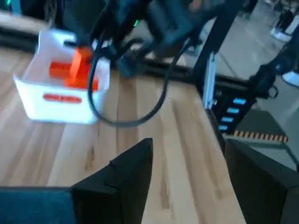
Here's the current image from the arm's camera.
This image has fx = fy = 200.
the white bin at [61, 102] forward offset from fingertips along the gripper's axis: 22.1 centimeters
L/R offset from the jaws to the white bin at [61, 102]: left: 19.8 centimeters
